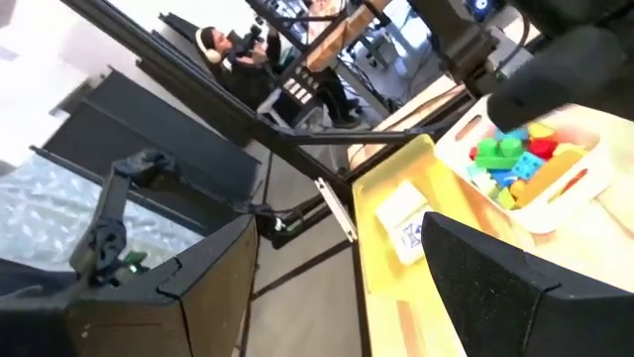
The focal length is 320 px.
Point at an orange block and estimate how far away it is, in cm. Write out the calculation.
Pixel: (558, 165)
Edges: (516, 201), (574, 151)
Size in pixels = sqrt((574 - 516)^2 + (201 - 151)^2) = 77 px
True size: about 8.9 cm
Depth = focal length * true size / size in pixels = 320 * 8.9 / 77 = 37.0 cm
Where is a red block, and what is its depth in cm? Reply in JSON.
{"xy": [542, 147], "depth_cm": 44.1}
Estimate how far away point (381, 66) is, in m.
2.679
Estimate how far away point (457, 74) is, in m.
0.574
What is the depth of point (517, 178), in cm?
43.7
